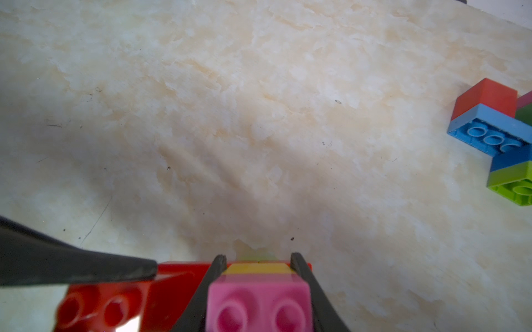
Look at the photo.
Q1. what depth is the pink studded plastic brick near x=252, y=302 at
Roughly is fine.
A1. Approximately 2 in.

